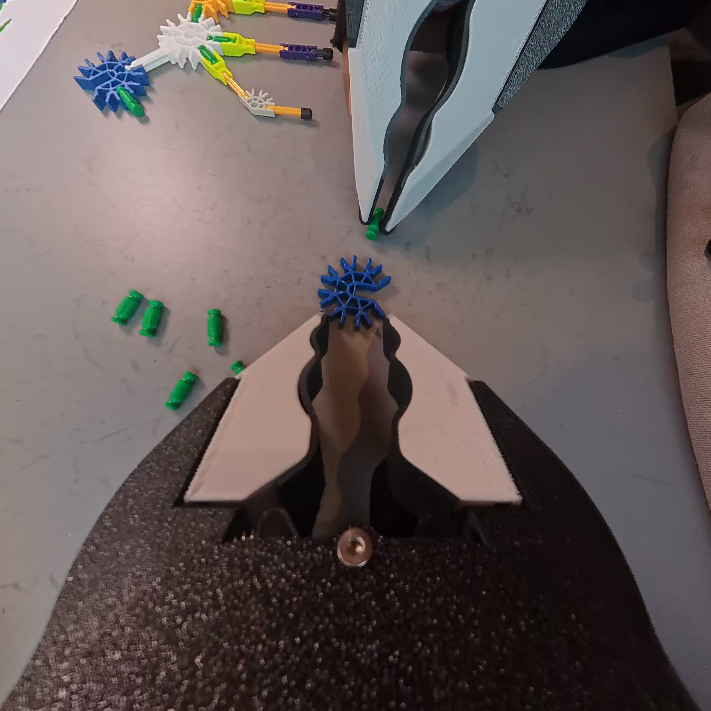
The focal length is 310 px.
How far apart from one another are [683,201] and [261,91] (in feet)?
0.80

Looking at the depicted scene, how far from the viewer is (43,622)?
0.406 ft

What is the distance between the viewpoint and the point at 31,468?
136 mm

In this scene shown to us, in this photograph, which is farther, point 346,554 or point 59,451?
point 59,451

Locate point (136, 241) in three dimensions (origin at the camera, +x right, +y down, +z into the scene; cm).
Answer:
(-11.3, -5.9, 16.2)

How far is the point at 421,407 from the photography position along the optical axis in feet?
0.28

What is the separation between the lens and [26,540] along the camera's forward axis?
0.13 metres

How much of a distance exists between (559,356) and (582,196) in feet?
0.33

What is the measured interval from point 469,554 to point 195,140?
228mm

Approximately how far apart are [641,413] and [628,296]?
0.06 metres

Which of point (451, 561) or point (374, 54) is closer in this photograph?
point (451, 561)

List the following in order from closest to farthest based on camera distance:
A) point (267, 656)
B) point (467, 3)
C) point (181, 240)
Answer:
point (267, 656)
point (467, 3)
point (181, 240)

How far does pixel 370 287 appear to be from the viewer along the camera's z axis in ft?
0.51

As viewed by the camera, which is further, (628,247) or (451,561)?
(628,247)

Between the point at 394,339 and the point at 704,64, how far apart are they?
31.3cm

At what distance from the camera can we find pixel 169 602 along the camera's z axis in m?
0.05

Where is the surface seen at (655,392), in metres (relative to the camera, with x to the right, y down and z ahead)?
(0.150, 0.018, 0.151)

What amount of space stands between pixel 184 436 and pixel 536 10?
185 millimetres

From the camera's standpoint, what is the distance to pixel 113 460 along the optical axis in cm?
13.8

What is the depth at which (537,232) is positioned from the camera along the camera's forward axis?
0.17m

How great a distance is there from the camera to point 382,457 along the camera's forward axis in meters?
0.14

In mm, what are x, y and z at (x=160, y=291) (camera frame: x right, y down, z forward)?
(-97, -32, 156)

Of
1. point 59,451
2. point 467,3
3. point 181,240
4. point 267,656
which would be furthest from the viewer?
point 181,240
